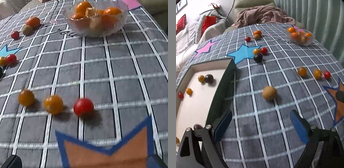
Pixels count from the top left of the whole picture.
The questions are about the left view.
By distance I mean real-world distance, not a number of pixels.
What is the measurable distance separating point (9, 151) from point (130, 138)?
13.9 cm

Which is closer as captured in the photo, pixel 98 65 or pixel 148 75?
pixel 148 75

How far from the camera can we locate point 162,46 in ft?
0.74

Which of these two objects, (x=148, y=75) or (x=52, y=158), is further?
(x=148, y=75)

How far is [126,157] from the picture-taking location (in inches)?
4.88

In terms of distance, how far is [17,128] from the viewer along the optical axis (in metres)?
0.17

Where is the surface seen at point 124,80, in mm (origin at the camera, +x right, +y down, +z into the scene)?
(53, -6, 191)

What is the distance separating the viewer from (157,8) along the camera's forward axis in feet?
2.31

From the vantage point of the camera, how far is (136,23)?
297 mm

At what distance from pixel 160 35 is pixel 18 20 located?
18.87 inches

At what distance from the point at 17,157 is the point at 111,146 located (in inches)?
3.50

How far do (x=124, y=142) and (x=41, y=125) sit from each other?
0.316 feet

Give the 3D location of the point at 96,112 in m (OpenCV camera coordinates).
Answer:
(0.014, 0.032, 0.164)

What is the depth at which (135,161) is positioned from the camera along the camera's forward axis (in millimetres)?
120

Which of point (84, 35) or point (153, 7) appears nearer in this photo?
point (84, 35)

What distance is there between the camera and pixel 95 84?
0.20m

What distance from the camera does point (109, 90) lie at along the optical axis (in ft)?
0.60
